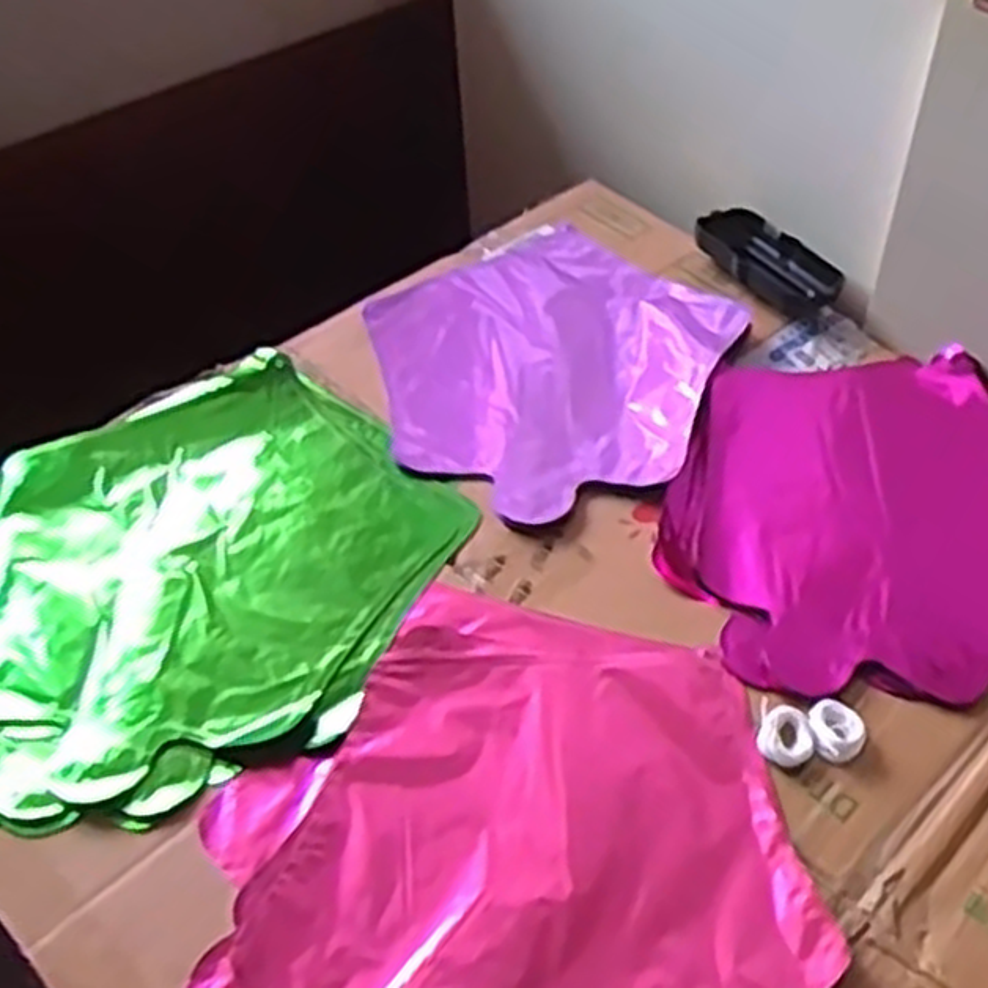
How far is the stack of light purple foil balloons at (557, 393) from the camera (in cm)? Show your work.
Endpoints: (364, 306), (687, 457)
Physical size ≈ 21.9 cm
Size in pixels = √((687 − 364)² + (457 − 306)²) = 357 px
Focal length ≈ 1130 px
Depth = focal length × physical size / size in pixels = 1130 × 21.9 / 357 = 69.3 cm
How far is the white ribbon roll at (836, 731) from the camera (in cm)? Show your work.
Endpoints: (836, 699), (836, 764)
Physical size ≈ 3.0 cm
Size in pixels = 764 − 699 = 65 px
Depth = focal length × physical size / size in pixels = 1130 × 3.0 / 65 = 52.2 cm
